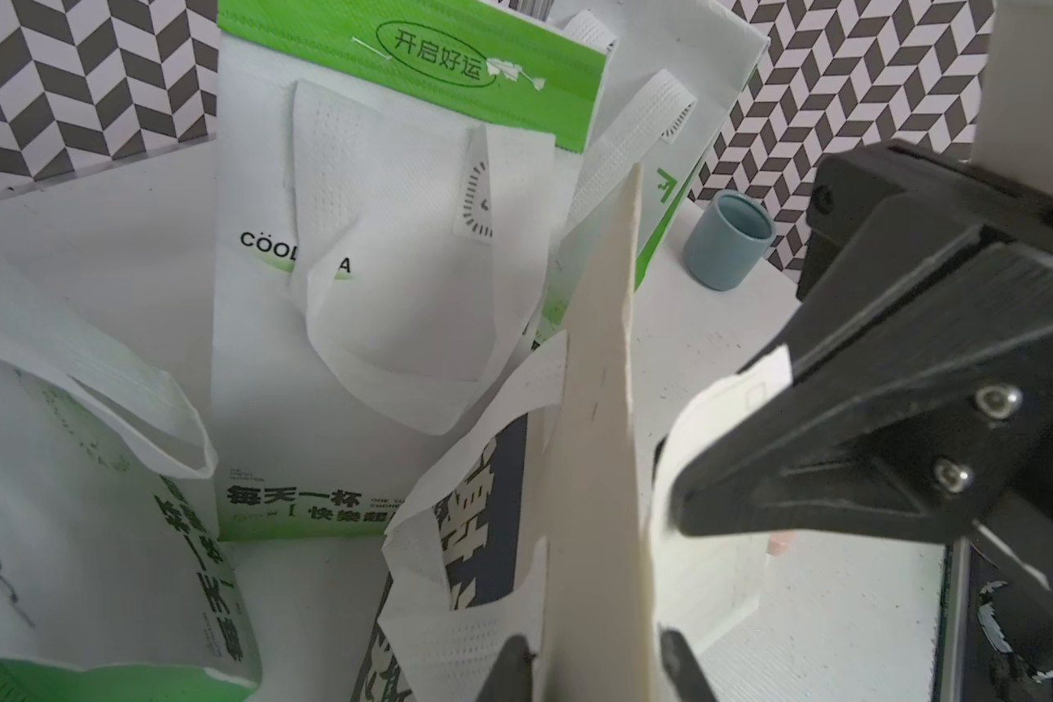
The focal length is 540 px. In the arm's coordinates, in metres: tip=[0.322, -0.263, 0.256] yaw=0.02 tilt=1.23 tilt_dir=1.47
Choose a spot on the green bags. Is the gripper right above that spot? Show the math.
Green bags: at (384, 196)
Spot straight below the gripper: (570, 648)
Offset right in the picture ≈ -0.057 m
Offset up in the picture ≈ 0.128 m
Picture right, in the arm's axes = (cos(yaw), sin(yaw)) = (cos(0.02), sin(0.02)) = (1.000, 0.020)
Picture up, in the arm's axes = (-sin(yaw), cos(yaw)) = (-0.020, 1.000)
Move = offset right * picture right + offset up * picture up = -0.057 * (1.000, 0.020) + 0.128 * (-0.020, 1.000) = (-0.060, 0.127) m
New position = tip + move = (0.322, -0.263) + (-0.060, 0.127) = (0.262, -0.136) m
Length of the move = sqrt((-0.060)^2 + 0.127^2) = 0.140 m
Lined up (within 0.02 m)? 0.140 >= 0.02, so no
